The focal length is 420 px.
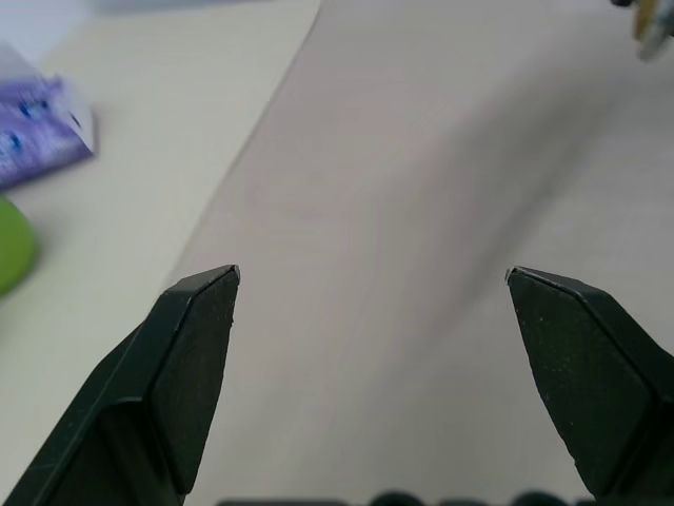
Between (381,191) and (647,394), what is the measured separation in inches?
7.58

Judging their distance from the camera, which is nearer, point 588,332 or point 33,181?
point 588,332

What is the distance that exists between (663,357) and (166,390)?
7.6 cm

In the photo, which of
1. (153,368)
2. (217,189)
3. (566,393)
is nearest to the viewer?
(153,368)

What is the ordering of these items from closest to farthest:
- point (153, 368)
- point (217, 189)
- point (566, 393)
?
1. point (153, 368)
2. point (566, 393)
3. point (217, 189)

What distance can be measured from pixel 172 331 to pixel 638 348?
0.242 ft

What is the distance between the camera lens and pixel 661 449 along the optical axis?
0.195 feet

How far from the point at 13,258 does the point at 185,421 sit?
0.814 feet

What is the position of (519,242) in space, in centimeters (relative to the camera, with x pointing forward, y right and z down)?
(20.1, 8.9, -0.6)

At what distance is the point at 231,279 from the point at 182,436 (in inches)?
1.48

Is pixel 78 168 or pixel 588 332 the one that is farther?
pixel 78 168

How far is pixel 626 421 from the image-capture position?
64 millimetres

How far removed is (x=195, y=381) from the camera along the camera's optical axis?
71 mm

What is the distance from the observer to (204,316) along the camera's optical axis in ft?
0.248

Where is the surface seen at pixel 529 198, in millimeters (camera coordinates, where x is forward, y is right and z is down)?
(219, 102, -30)

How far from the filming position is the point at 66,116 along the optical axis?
33.0 cm

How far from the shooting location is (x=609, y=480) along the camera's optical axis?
67mm

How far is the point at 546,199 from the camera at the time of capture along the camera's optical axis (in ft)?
0.711

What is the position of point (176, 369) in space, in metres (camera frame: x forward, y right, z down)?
(0.063, -0.025, 0.018)

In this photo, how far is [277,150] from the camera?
11.29 inches

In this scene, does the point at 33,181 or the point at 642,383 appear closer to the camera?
the point at 642,383

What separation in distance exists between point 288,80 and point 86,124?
0.174m

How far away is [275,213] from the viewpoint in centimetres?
24.7
